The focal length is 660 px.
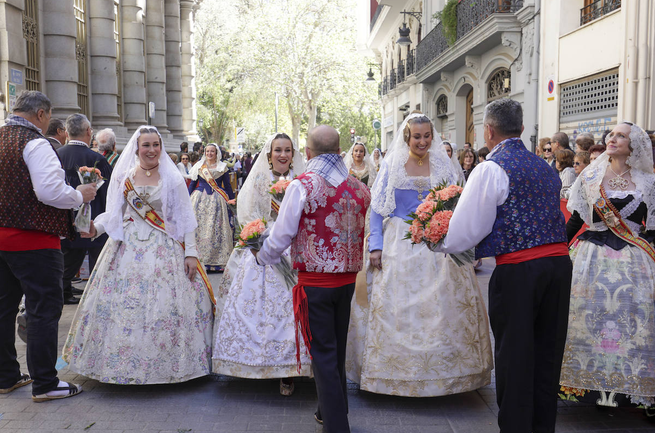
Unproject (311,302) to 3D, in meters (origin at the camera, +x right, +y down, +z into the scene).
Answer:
(-0.09, 0.49, 3.77)

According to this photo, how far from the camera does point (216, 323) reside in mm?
5163

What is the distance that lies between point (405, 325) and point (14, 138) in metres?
3.02

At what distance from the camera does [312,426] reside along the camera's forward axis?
431 centimetres

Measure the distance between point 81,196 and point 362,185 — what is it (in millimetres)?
2058

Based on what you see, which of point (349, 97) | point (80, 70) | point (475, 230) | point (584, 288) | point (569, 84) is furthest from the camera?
point (349, 97)

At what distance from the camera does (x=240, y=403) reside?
186 inches

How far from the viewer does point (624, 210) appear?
4354 mm

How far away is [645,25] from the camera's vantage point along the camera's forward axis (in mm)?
10324

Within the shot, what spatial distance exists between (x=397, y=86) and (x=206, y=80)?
14.8m

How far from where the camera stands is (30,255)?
4601 mm

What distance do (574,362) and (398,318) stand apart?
3.93ft

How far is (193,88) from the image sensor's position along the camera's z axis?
29.1 m

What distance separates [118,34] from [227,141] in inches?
1402

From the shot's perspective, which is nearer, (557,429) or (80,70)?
(557,429)

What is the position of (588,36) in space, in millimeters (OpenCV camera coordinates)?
(4939, -3398, 12523)

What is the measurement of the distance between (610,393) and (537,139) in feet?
38.7

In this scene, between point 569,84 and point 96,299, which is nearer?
point 96,299

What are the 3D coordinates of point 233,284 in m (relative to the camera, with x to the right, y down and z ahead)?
(-0.73, 0.53, 5.15)

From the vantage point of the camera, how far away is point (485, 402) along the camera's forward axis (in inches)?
188

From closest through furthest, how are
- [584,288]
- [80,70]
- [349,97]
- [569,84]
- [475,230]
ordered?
[475,230] → [584,288] → [569,84] → [80,70] → [349,97]

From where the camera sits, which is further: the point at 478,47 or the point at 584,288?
the point at 478,47

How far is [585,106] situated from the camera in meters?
12.8
